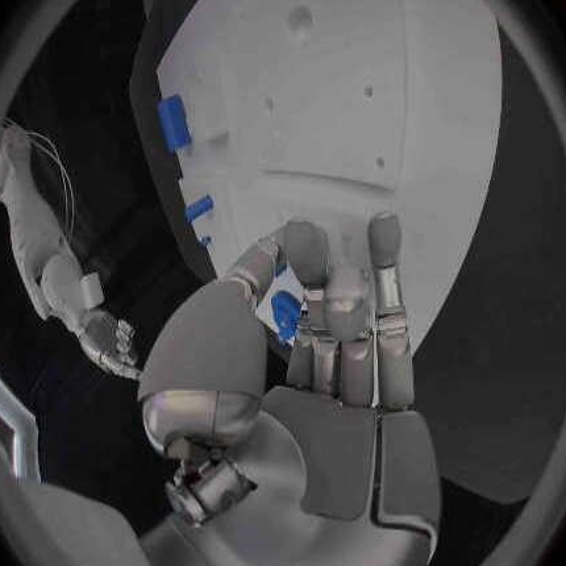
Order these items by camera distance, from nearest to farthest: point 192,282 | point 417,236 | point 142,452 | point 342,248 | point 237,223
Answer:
1. point 417,236
2. point 342,248
3. point 237,223
4. point 142,452
5. point 192,282

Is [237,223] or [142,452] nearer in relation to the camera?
[237,223]

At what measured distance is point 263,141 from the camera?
0.13m

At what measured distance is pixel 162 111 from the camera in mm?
154

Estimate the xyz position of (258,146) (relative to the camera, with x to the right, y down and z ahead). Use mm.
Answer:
(-20, -90, 133)

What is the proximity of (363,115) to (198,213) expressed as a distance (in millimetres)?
183

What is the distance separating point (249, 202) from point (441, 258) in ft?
0.55

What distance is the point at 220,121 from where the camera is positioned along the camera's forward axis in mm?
137

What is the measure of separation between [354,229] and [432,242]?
5.1cm

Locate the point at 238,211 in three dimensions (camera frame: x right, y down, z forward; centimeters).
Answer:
(-4.9, -6.4, 19.3)

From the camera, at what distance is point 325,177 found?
11.1cm

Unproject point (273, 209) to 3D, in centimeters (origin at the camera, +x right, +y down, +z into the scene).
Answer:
(-0.9, -5.2, 15.6)

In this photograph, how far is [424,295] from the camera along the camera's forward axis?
0.339 ft

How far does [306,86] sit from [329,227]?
7.8 centimetres

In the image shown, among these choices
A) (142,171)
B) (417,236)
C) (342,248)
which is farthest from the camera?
(142,171)

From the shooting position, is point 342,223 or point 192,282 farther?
point 192,282

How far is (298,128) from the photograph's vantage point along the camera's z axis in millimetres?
104

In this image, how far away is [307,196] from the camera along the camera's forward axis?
12.7 cm

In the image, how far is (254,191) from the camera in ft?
0.53

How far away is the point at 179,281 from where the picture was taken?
1078 millimetres

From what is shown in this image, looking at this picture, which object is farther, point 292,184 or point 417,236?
point 292,184

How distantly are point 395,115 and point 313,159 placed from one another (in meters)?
0.06

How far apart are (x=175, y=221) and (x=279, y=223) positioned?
0.40 metres
